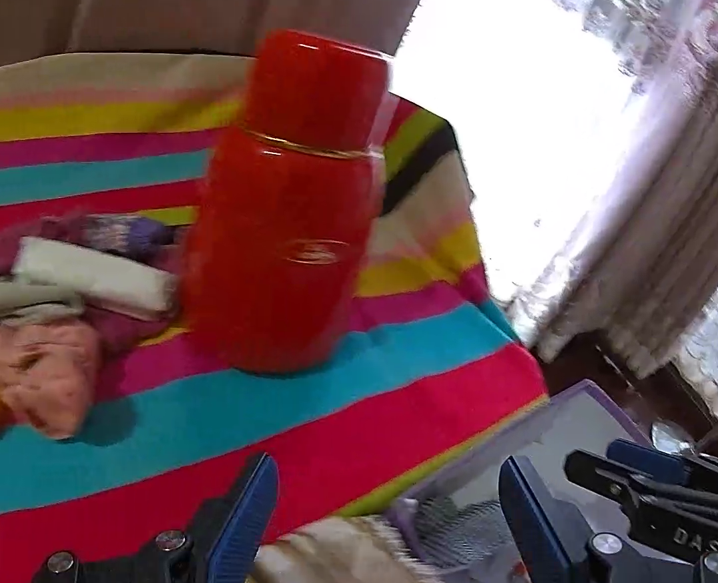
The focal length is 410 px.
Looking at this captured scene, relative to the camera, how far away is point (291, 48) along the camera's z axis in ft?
0.632

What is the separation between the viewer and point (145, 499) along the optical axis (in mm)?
196

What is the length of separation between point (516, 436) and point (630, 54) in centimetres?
116.5

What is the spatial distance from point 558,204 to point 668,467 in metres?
1.181

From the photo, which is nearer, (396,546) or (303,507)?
(396,546)

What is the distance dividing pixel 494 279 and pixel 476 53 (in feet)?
2.614

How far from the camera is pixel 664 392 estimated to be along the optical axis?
154.7 cm

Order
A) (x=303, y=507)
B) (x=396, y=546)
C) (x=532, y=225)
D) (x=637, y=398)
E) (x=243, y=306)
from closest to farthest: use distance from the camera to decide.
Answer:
(x=396, y=546) < (x=303, y=507) < (x=243, y=306) < (x=532, y=225) < (x=637, y=398)

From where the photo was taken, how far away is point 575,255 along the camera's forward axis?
111.1 cm

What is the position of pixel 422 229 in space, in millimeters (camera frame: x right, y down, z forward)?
(76, -76, 496)

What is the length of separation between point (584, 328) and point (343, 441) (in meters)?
1.631

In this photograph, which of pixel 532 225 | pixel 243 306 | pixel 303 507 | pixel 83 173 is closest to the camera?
pixel 303 507

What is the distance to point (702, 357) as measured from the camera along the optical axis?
1394mm

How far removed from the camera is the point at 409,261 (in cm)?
48.0

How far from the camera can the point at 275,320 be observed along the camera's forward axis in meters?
0.261

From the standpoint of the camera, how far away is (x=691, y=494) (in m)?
0.114

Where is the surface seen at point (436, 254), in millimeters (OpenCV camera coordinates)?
(90, -45, 480)

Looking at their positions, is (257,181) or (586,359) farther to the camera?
(586,359)

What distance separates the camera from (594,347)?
5.504 ft

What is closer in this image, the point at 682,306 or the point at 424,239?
the point at 424,239

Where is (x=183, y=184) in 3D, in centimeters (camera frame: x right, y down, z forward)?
(-23.0, -14.6, 49.5)

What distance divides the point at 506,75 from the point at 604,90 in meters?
0.388

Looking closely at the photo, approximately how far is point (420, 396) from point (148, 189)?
416 millimetres
